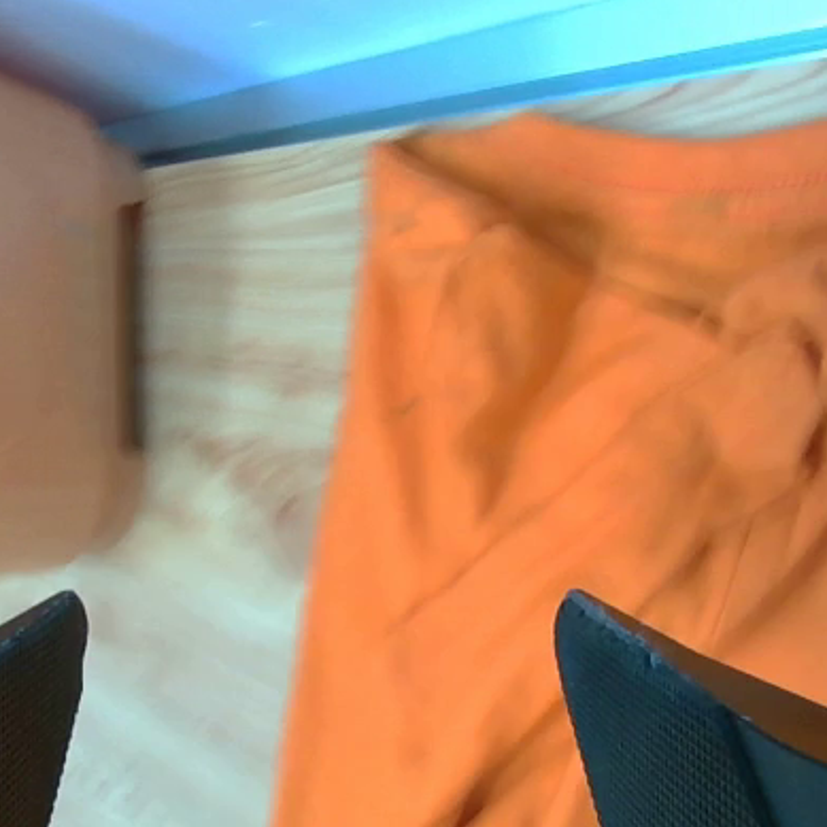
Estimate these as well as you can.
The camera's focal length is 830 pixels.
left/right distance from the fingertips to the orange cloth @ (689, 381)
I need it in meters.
right by 0.102
